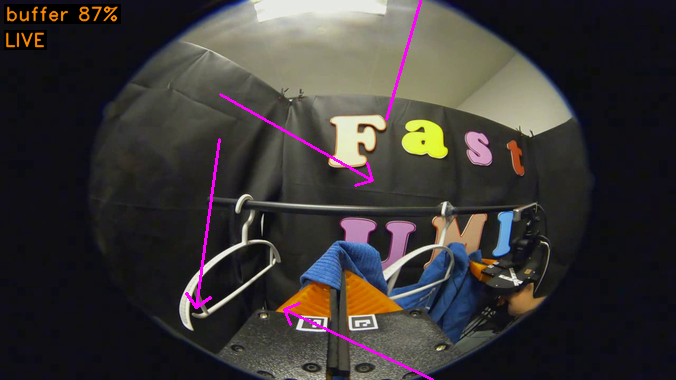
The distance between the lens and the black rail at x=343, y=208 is twenty-four centimetres.
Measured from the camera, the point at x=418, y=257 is sixty-two centimetres away.
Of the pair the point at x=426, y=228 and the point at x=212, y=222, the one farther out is the point at x=426, y=228.
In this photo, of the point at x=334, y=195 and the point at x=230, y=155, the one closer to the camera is the point at x=230, y=155.
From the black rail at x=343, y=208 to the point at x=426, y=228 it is fifty-six centimetres.
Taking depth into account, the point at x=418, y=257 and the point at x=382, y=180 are forty-one centimetres apart.
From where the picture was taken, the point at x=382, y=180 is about sixty-nine centimetres away.
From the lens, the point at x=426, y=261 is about sixty-one centimetres away.
